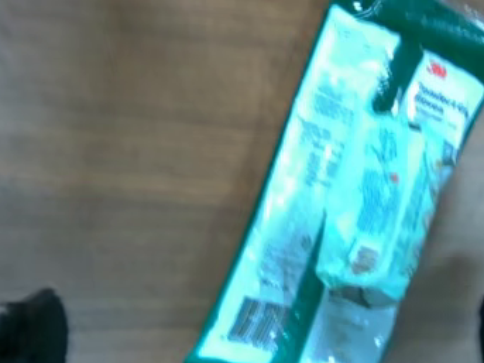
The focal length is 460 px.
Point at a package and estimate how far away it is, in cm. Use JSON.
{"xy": [401, 69], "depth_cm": 30.9}
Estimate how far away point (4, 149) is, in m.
0.27
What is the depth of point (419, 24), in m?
0.31
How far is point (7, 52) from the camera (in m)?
0.26
